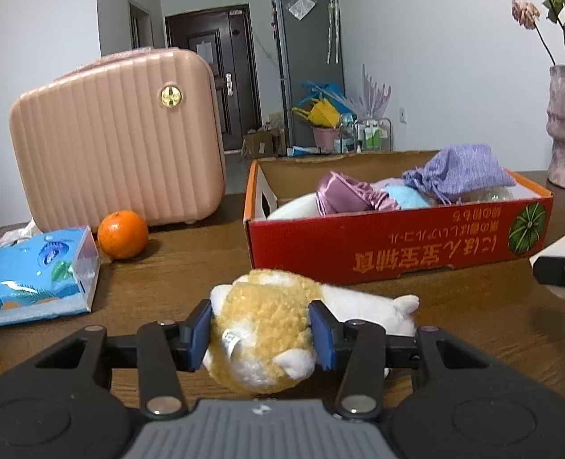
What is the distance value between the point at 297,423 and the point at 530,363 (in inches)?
8.76

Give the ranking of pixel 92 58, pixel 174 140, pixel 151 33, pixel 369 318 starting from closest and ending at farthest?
pixel 369 318
pixel 174 140
pixel 92 58
pixel 151 33

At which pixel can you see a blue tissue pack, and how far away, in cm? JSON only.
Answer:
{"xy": [33, 276], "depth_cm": 24.7}

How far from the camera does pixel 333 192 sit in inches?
11.39

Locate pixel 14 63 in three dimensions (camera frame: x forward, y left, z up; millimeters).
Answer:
(1900, 2283, 1446)

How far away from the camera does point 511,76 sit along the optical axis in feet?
2.706

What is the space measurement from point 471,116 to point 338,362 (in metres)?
1.347

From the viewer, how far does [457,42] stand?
106.5cm

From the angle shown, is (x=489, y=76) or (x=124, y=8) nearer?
(x=489, y=76)

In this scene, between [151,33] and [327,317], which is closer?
[327,317]

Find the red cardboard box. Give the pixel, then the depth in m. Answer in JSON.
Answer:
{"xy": [398, 240], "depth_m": 0.276}

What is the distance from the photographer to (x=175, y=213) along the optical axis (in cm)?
42.8

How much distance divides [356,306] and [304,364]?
0.061 metres

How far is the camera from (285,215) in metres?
0.332

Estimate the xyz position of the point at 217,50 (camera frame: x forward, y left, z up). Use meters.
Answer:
(4.085, 0.870, 2.488)

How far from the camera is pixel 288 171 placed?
0.476 m

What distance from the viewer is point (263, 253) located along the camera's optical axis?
0.896ft

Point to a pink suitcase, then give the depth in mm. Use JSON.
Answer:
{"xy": [118, 137], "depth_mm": 375}

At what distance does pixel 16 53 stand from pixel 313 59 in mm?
2680

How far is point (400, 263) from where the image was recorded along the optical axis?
0.287 m
